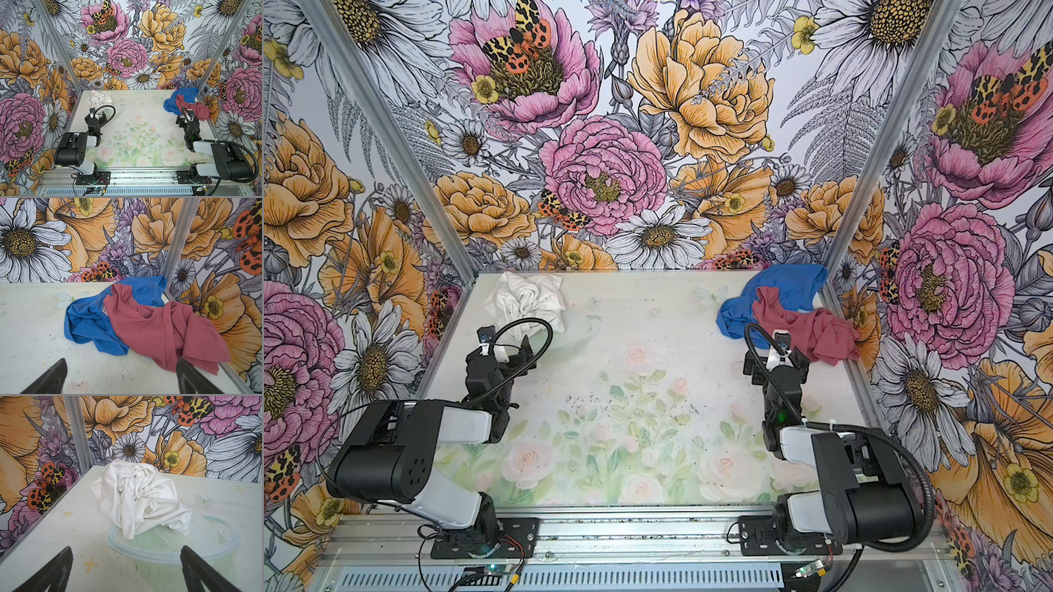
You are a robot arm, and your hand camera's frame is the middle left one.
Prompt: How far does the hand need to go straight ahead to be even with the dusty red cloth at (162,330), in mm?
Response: about 119 millimeters

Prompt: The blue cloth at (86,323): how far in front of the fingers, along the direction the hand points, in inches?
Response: about 5.8 inches

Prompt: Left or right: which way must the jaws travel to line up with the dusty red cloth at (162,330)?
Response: right

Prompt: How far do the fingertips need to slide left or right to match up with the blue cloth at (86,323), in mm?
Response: left: 81 millimeters

